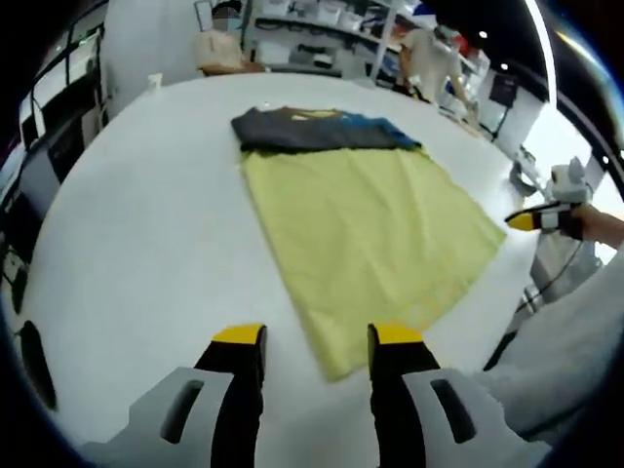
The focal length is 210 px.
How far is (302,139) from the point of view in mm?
292

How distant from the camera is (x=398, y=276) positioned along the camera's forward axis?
177 mm

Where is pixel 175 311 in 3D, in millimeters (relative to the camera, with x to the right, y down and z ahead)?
(-106, 58, 120)

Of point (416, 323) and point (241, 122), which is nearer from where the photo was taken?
point (416, 323)

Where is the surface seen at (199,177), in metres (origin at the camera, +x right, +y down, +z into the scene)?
(-0.141, -0.067, 0.213)

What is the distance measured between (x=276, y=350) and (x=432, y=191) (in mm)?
306

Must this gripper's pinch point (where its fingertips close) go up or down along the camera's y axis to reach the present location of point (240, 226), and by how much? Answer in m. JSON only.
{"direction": "up", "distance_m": 0.057}

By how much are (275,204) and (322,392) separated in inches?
6.77

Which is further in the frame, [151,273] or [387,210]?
[387,210]

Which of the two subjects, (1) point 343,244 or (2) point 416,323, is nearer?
(2) point 416,323

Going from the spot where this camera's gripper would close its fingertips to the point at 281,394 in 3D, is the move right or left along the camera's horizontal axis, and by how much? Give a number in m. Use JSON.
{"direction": "left", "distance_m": 0.021}

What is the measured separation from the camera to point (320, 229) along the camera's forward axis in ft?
0.638

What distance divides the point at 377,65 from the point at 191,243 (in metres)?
2.820

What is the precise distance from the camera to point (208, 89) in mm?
495

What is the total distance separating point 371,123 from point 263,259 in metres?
0.400

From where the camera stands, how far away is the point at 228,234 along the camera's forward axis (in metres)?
0.173

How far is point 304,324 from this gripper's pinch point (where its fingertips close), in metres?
0.021

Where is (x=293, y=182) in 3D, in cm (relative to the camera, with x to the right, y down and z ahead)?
(-2.6, -5.8, 23.0)

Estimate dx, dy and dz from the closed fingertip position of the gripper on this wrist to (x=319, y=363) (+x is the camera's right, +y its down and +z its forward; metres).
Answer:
(0.004, 0.037, -0.002)

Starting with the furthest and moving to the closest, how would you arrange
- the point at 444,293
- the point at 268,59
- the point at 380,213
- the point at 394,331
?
the point at 268,59 → the point at 380,213 → the point at 444,293 → the point at 394,331

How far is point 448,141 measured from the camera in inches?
22.30

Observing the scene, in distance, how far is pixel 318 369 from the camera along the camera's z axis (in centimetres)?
11.9

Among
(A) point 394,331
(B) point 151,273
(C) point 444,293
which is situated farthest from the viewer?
(C) point 444,293

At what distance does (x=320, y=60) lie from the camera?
1817 mm

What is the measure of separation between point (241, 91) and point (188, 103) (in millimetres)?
171

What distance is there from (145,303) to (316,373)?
0.141 metres

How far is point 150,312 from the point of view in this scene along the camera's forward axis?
113mm
